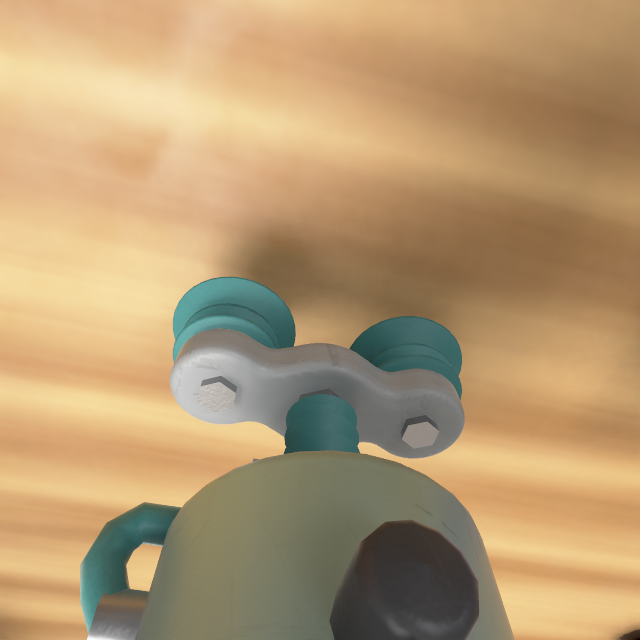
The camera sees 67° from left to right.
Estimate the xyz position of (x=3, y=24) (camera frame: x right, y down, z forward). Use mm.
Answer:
(-79, -74, 121)

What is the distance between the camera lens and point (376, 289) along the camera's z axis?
0.526 ft

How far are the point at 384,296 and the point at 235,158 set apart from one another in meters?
0.064

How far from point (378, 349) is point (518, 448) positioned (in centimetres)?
10.6

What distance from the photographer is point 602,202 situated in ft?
0.478

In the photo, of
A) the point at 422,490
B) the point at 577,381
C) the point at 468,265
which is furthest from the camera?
the point at 577,381

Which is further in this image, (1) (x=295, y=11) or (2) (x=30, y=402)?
(2) (x=30, y=402)

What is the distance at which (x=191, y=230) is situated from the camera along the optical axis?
14.9cm

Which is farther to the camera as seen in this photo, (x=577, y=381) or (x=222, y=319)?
(x=577, y=381)

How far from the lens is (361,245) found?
152 millimetres

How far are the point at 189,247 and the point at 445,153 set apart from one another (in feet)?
0.269

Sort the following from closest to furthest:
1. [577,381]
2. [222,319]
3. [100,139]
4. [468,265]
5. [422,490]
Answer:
1. [422,490]
2. [222,319]
3. [100,139]
4. [468,265]
5. [577,381]

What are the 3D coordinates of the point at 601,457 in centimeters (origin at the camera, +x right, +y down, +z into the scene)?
(11.8, 5.7, 20.2)

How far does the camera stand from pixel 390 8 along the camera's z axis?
120 millimetres

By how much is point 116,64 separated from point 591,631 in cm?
35.1

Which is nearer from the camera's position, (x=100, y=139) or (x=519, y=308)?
(x=100, y=139)

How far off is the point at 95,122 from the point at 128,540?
0.365ft

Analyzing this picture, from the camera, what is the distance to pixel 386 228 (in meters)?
0.149

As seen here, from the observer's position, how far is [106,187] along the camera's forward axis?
0.467 ft

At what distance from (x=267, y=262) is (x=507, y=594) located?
0.729 ft

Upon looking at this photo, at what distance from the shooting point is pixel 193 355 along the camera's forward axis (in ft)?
0.343

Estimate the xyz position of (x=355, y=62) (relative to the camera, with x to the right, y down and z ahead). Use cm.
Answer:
(0.9, -6.7, 12.6)

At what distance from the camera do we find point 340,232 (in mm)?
150
